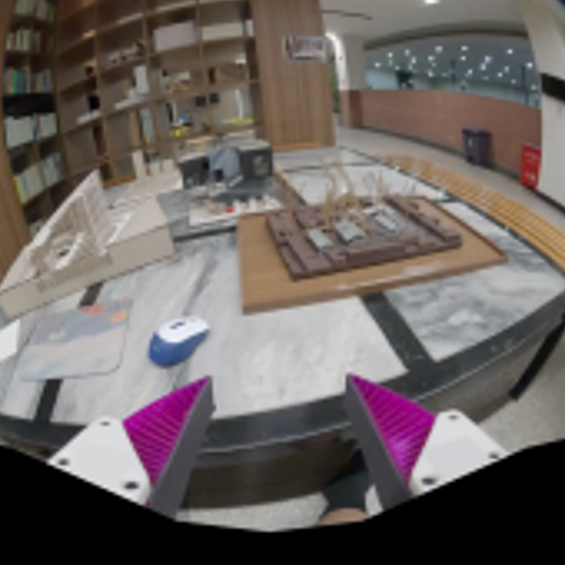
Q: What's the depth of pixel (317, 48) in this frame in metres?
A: 2.212m
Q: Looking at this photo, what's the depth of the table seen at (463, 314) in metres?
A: 0.438m
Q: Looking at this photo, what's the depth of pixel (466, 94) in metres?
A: 3.237m
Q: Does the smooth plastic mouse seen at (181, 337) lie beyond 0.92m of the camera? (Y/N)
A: N
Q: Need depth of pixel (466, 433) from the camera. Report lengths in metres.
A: 0.081m
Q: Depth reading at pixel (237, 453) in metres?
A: 0.302m
